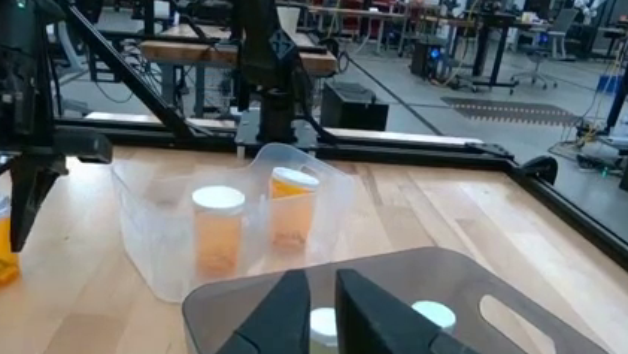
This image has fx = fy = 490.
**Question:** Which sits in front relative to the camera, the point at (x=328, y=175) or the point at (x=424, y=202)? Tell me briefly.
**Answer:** Closer: the point at (x=328, y=175)

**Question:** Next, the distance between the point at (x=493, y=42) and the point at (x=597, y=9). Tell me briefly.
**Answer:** About 87.2cm, straight-line.

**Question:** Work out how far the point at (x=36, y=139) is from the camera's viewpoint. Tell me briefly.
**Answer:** About 36.5cm from the camera.

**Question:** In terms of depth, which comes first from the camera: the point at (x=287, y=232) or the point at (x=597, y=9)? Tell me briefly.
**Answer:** Closer: the point at (x=287, y=232)

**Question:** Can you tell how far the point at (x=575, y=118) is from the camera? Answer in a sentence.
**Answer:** It's about 396.5cm away.

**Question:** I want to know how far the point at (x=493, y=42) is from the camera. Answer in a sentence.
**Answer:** I'd estimate 491.1cm.

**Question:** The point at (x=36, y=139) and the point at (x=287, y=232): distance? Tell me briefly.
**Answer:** roughly 22.8cm

